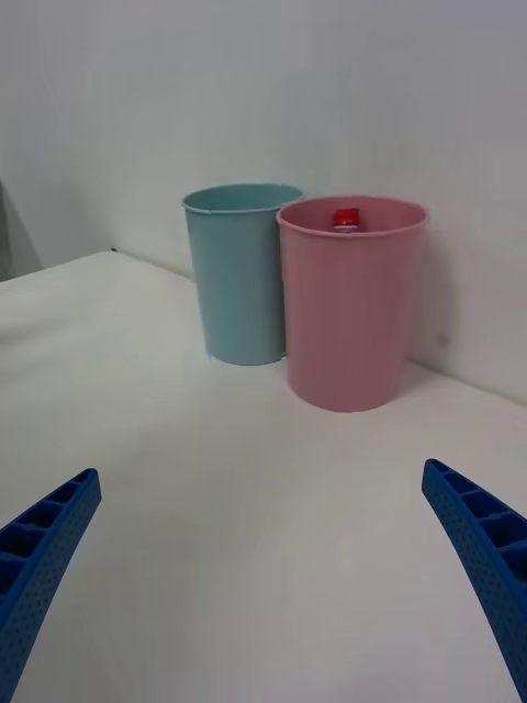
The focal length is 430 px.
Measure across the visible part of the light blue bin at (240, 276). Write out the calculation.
True size: about 26.5 cm
Opposite edges: (242, 183), (242, 365)
Apparent size = 365 - 183 = 182 px
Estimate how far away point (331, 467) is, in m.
0.458
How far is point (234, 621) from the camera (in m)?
0.328
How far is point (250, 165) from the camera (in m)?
0.665
